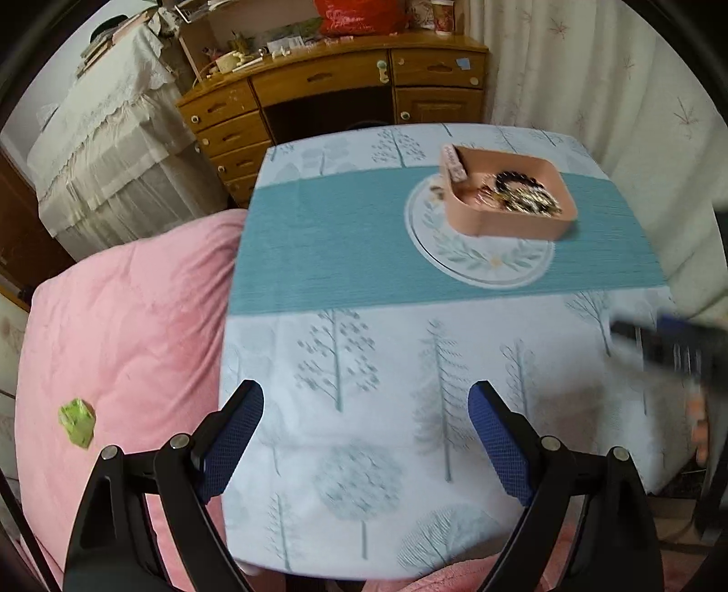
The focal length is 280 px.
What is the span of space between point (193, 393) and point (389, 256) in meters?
0.42

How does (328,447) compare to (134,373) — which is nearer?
(328,447)

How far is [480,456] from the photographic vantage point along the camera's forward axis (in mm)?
219

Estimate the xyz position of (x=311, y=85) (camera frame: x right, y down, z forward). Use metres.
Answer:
(-0.177, -0.787, 0.746)

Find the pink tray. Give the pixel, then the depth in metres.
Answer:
(510, 223), 0.286 metres

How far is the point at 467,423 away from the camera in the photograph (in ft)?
0.77

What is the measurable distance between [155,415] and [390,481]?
0.47 meters

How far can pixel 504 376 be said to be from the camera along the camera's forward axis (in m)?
0.25

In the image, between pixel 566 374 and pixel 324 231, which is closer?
pixel 566 374

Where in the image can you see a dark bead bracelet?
(519, 182)

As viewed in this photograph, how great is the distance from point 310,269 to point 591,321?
34.7cm

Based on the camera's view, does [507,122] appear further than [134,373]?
Yes

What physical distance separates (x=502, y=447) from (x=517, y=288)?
25.0cm

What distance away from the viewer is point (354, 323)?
0.960 ft

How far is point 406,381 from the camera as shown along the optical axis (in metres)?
0.26

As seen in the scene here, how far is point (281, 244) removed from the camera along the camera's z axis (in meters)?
0.35

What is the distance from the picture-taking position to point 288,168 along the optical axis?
16.69 inches

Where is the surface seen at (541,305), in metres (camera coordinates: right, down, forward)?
(0.201, -0.003, 0.268)

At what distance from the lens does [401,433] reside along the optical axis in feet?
0.79
